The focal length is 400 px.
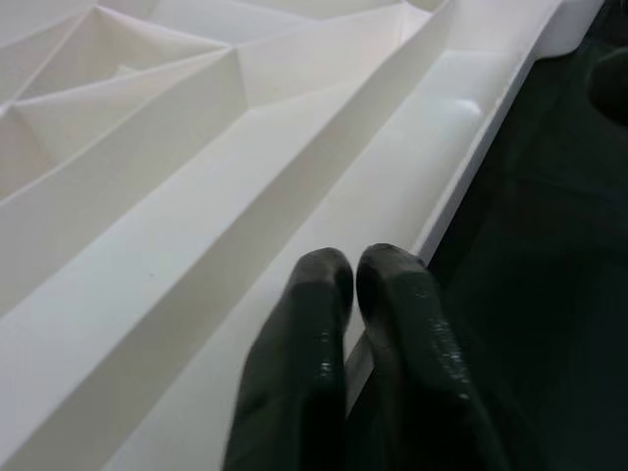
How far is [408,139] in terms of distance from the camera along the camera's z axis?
17.8 cm

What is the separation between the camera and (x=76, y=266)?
0.14m

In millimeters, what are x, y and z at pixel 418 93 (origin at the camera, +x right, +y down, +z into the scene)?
(49, -69, 199)

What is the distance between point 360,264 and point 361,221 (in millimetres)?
56

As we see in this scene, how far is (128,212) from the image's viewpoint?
0.499ft

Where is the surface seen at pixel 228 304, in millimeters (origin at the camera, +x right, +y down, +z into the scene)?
(-28, 22, 120)

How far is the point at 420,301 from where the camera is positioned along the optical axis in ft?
0.22

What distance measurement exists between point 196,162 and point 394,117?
93 millimetres

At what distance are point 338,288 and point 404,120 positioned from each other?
13.3 centimetres

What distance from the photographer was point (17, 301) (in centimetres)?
12.7

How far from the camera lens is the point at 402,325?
0.215ft

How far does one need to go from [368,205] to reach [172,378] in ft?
0.29

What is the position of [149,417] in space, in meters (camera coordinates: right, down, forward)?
(-0.044, 0.047, 0.101)

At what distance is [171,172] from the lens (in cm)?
16.4

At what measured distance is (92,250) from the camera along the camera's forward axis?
0.14 m

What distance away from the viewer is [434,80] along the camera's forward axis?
20.6cm
